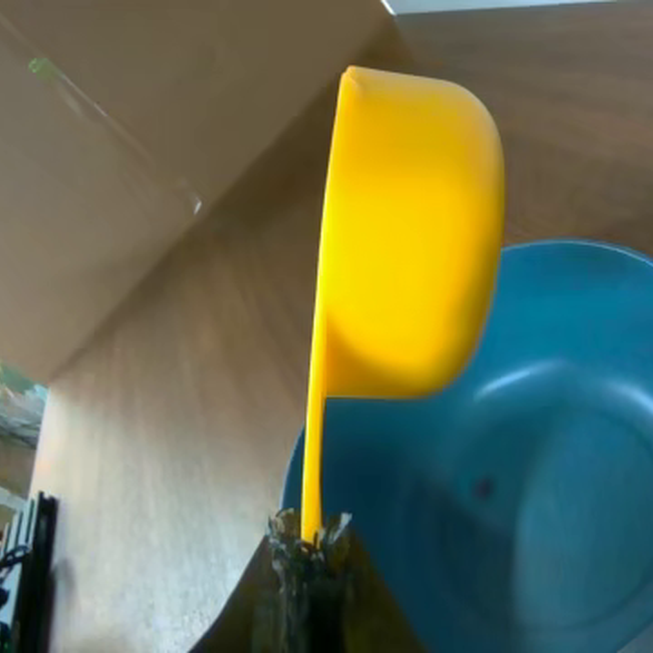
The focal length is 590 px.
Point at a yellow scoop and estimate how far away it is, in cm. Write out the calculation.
Position in the image: (412, 207)
Opposite edges: (317, 302), (483, 320)
Size in pixels = √((483 - 317)² + (320 - 302)²) = 167 px
Physical size ≈ 3.1 cm
Depth = focal length · physical size / size in pixels = 590 · 3.1 / 167 = 11.0 cm
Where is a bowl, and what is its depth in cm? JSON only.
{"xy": [534, 487], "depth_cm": 24.4}
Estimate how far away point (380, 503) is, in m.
0.268
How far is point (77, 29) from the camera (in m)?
0.796
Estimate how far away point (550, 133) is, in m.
0.452
